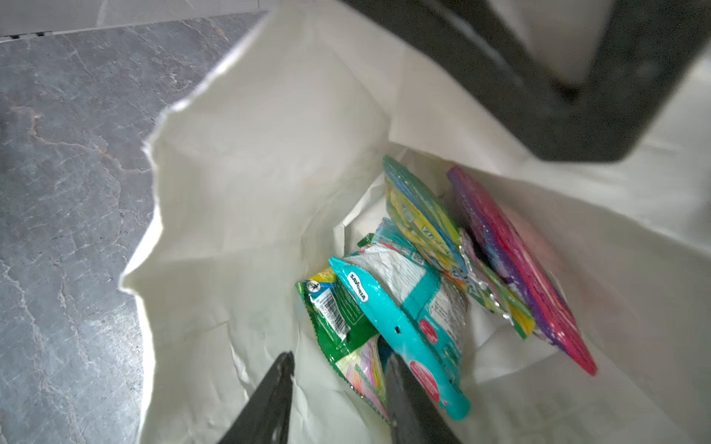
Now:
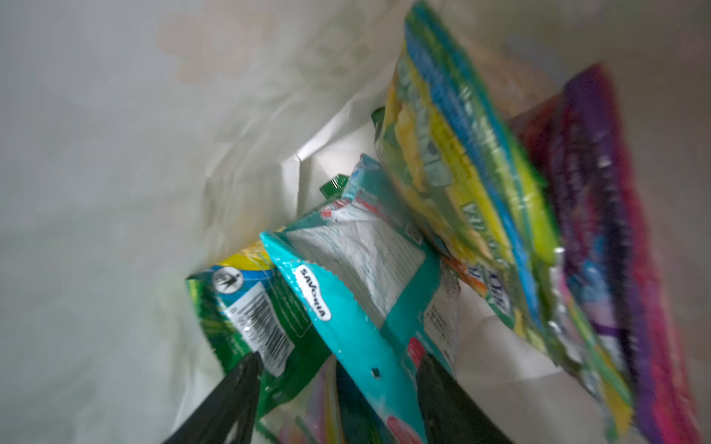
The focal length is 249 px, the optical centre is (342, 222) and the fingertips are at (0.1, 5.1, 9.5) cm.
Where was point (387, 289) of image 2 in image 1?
[401, 288]
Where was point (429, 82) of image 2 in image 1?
[393, 181]
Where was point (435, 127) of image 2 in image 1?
[400, 197]
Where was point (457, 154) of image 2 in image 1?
[411, 206]
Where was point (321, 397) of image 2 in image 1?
[369, 355]
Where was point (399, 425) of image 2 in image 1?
[414, 366]
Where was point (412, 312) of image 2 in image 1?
[420, 303]
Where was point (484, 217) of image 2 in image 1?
[431, 231]
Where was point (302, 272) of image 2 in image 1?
[351, 276]
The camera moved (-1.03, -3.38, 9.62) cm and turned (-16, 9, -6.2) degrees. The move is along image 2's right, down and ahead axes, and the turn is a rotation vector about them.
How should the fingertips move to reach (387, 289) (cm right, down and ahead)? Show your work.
In image 1: (401, 288)
Lens distortion: small
Without the rotation = (401, 288) rotated by (16, -9, 6.2) degrees = (356, 220)
Disparity in y = 220 - 289 = -69 px
Pixels from centre = 220 - 222 = -2 px
Depth = (focal length * move down - pixels from centre * move ahead) / disparity = (249 * (-3.38) - (-2) * 9.62) / (-69) = (-841.62 - (-19.24)) / (-69) = -822.38 / (-69) = 11.9 cm
Right of the camera ≈ 2.1 cm
Down from the camera ≈ 3.0 cm
Offset = (right, down, depth) - fingertips = (2.1, 3.0, 11.9) - (0.1, 5.1, 9.5) = (2.0, -2.1, 2.4) cm
Between the fingers? no
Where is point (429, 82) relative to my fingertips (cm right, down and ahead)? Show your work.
In image 1: (393, 181)
Lens distortion: small
Without the rotation = (393, 181) rotated by (16, -9, 6.2) degrees = (364, 110)
Disparity in x = 364 - 429 = -65 px
Pixels from centre = 364 - 342 = 22 px
Depth = (focal length * move right - pixels from centre * move ahead) / disparity = (249 * (-1.03) - 22 * 9.62) / (-65) = (-256.47 - 211.64) / (-65) = -468.11 / (-65) = 7.2 cm
Right of the camera ≈ 2.5 cm
Down from the camera ≈ -3.8 cm
Offset = (right, down, depth) - fingertips = (2.5, -3.8, 7.2) - (0.1, 5.1, 9.5) = (2.4, -8.9, -2.3) cm
Between the fingers? no
